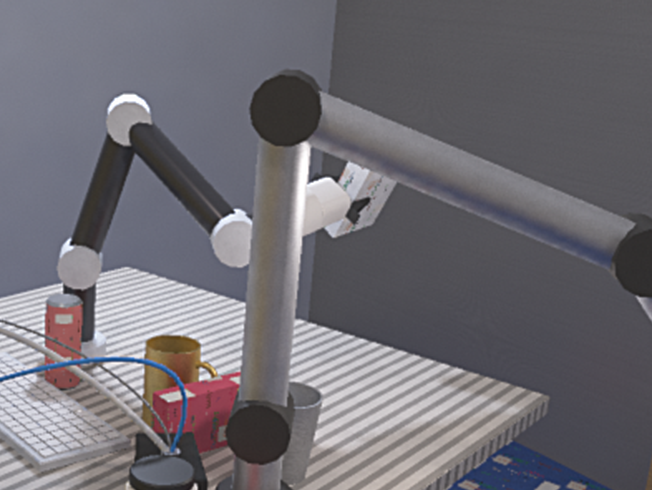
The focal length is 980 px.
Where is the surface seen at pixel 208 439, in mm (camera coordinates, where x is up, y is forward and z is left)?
(-252, 1262, 152)

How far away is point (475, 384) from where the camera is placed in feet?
5.229

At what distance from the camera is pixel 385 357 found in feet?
5.481

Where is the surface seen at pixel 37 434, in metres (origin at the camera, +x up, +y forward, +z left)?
(-0.243, 1.224, 0.369)

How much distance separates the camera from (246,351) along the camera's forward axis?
1051 mm

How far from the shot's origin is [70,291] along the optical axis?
4.863 feet

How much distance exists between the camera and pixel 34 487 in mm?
1128

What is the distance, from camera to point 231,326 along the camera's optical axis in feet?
5.740

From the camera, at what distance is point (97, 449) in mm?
1213

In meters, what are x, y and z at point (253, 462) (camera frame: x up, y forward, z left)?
(-0.236, 1.060, 0.079)

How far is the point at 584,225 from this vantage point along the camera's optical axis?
1017mm

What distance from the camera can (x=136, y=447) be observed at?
1.165m
